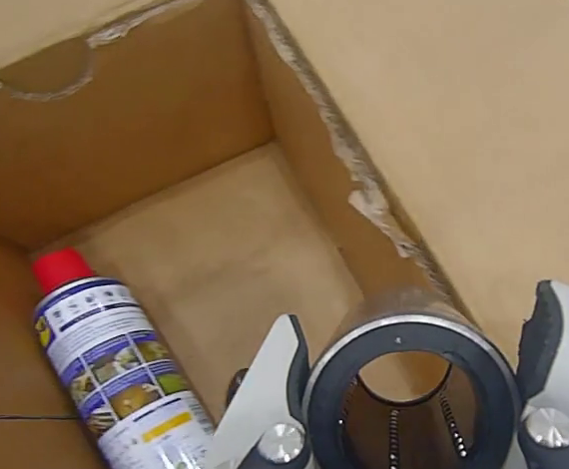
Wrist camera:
depth reading for point x=437, y=245 (inches): 8
more distant: point x=250, y=22 or point x=515, y=408: point x=250, y=22
point x=414, y=333 depth (inches): 4
measured depth of point x=509, y=115 (inches): 9
point x=46, y=267 depth (from camera) (inches): 14
